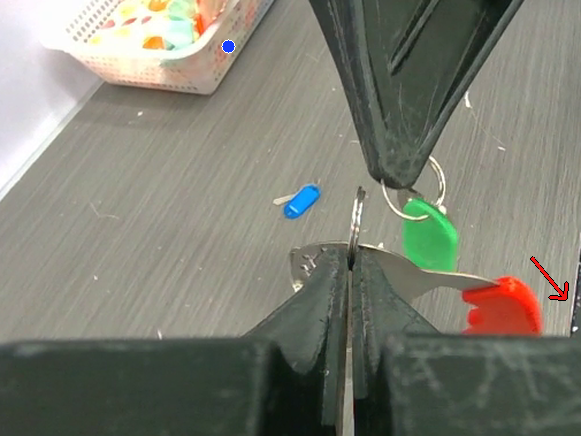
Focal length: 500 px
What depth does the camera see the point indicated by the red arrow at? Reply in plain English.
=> Depth: 43.0 cm.
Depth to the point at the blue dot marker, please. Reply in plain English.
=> 70.2 cm or so.
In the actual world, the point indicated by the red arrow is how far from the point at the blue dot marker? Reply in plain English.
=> Straight line: 53.5 cm.
